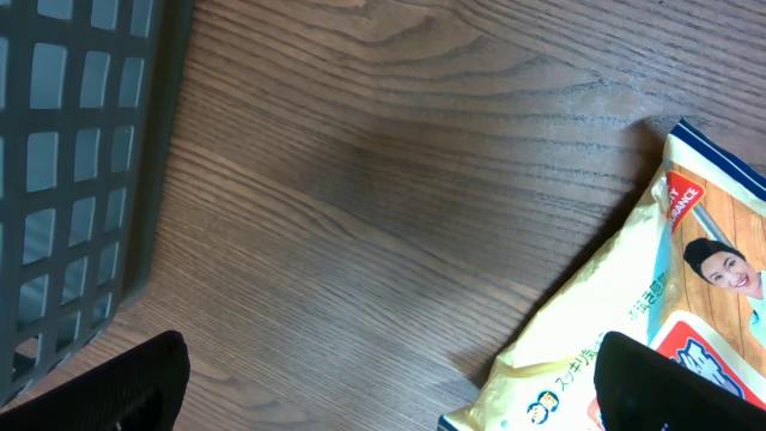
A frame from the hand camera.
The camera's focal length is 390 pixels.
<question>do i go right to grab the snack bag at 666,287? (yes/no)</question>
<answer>Yes.</answer>
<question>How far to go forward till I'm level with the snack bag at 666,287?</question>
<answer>Roughly 0.080 metres.</answer>
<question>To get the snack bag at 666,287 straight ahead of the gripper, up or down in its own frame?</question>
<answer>Down.</answer>
